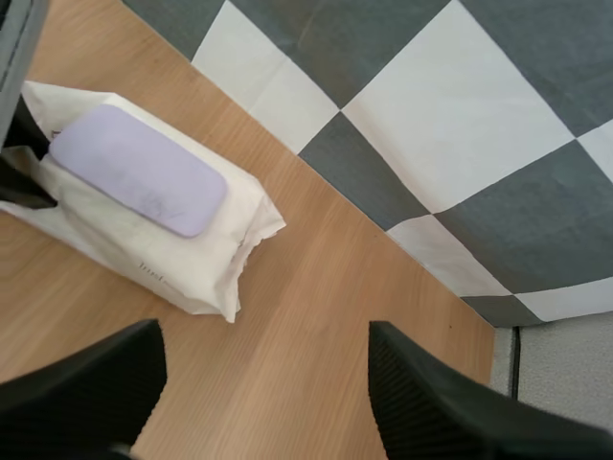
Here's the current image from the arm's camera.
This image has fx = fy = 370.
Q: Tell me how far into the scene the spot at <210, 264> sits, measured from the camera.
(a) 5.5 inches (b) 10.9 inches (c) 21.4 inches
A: (b) 10.9 inches
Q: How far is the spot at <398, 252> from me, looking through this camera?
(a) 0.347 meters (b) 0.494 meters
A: (b) 0.494 meters
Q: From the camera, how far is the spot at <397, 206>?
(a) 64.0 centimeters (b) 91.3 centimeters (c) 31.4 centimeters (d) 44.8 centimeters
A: (d) 44.8 centimeters
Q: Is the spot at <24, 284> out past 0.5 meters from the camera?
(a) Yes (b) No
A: (b) No
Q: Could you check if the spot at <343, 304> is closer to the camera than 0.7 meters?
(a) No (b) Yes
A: (b) Yes
